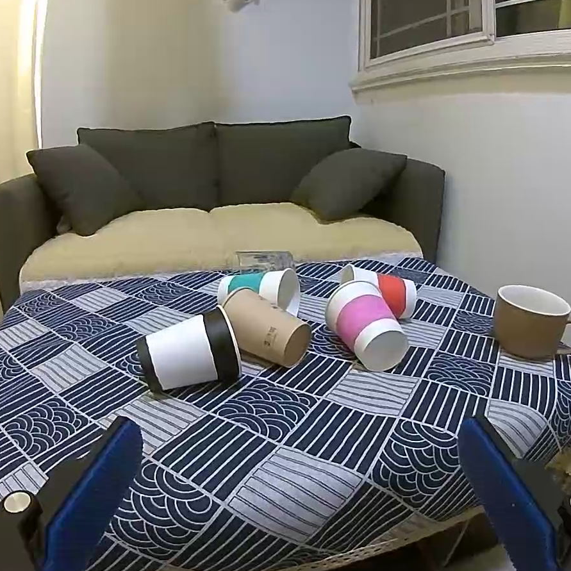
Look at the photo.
Suppose the picture is spun 180°: on which side of the brown cup at pixel x=530, y=319 does the pink cup at pixel x=359, y=313 land, right or left?
Options: right | left
Answer: right
If the brown cup at pixel x=530, y=319 is struck on the side facing away from the pink cup at pixel x=359, y=313, which way does it get knocked from the camera's view, left or right?
Options: right | left
Answer: left
